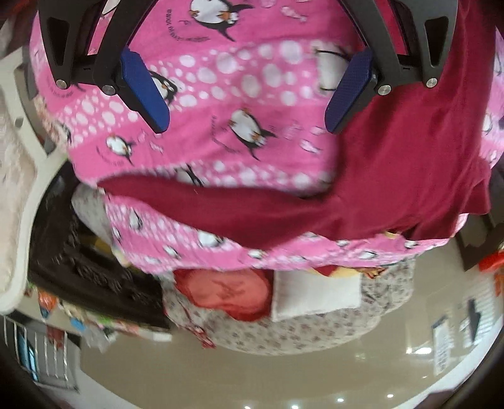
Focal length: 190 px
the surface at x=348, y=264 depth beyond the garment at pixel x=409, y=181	250 millimeters
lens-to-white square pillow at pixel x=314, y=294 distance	643 millimeters
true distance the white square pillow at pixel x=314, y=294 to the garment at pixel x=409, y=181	604 millimeters
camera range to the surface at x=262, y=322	711 millimeters
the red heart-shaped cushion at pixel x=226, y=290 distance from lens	681 millimeters
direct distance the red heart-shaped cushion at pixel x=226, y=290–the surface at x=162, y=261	360 millimeters
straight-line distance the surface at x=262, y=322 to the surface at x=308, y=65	915 millimeters
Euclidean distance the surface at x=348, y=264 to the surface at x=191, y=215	439 millimeters
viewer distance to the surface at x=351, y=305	667 millimeters
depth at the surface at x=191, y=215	291 millimeters
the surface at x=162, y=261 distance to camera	427 millimeters
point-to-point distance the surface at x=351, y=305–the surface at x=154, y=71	995 millimeters
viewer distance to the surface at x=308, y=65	143 millimeters
